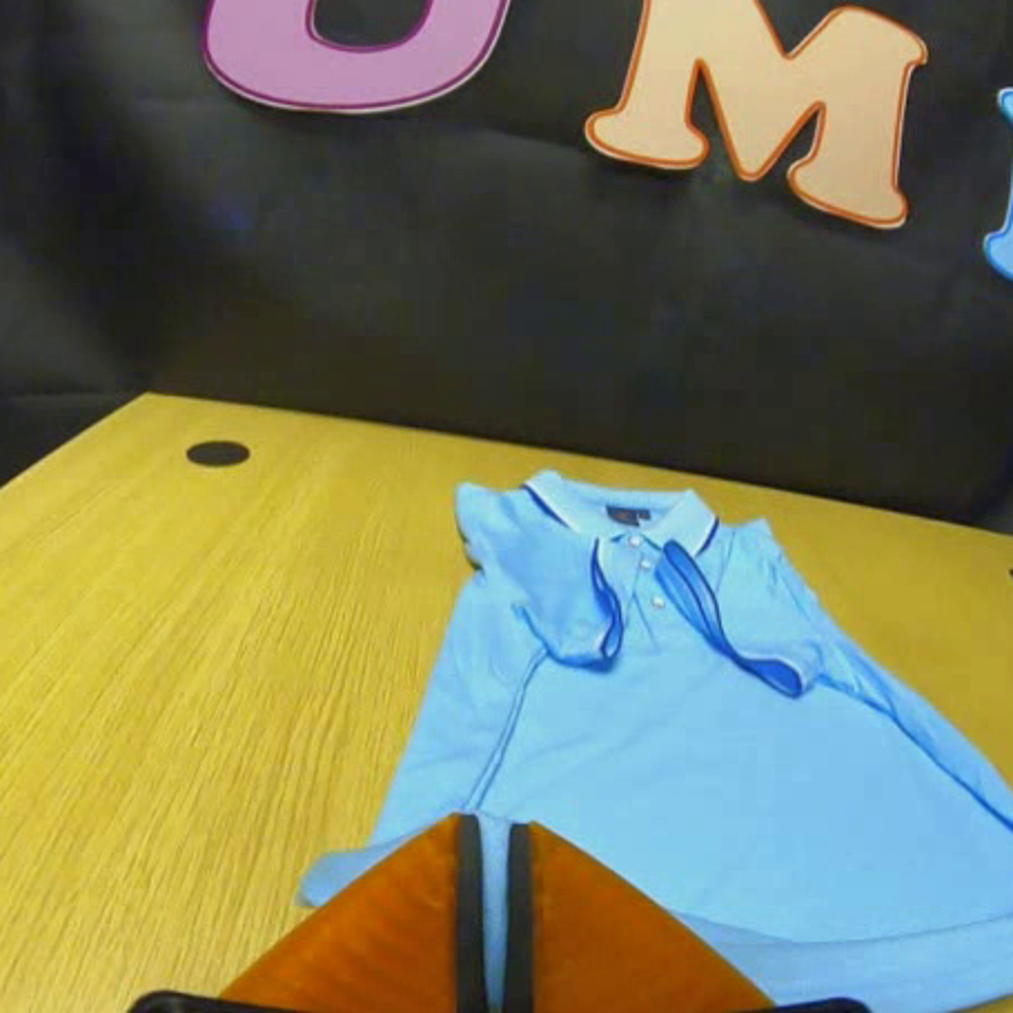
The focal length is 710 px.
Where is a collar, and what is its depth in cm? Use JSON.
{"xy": [591, 502], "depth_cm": 56.6}
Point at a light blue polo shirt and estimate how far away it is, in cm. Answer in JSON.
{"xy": [660, 713], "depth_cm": 35.2}
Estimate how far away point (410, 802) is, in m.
0.276
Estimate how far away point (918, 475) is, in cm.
67.4
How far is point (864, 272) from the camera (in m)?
0.579
